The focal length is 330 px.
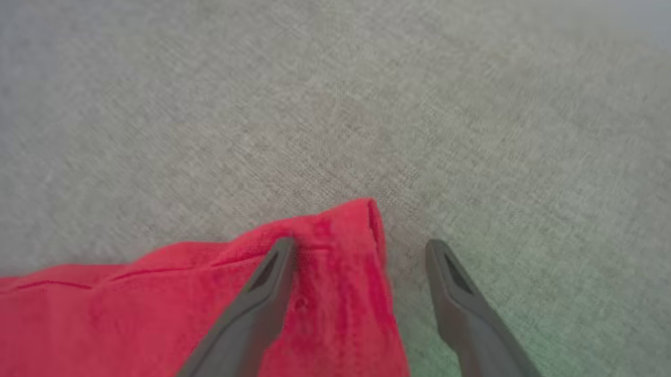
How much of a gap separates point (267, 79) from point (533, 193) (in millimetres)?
117

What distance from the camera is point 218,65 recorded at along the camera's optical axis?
147 mm

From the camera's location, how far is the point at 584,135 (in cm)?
12.7

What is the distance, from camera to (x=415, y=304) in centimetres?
10.8

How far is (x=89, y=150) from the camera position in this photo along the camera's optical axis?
13.8cm

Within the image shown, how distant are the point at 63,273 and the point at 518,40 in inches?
8.21

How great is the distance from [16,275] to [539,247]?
194mm

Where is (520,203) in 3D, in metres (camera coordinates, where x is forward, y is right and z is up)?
(0.117, 0.069, -0.006)

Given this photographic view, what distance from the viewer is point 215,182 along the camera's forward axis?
12.8 cm

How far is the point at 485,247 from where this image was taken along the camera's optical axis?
0.113m

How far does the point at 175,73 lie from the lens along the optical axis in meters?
0.147

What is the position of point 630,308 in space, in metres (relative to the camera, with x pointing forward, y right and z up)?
(0.103, 0.101, -0.041)

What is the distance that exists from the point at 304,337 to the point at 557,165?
113 mm

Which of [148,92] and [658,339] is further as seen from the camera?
[148,92]

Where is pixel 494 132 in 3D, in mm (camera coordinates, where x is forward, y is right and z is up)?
(128, 64, 23)

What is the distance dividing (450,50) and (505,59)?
0.025 metres

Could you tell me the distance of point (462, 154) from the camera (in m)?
0.125

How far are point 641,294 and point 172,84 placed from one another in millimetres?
199

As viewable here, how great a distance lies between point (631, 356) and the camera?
9.8 centimetres

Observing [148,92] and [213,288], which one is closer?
[213,288]
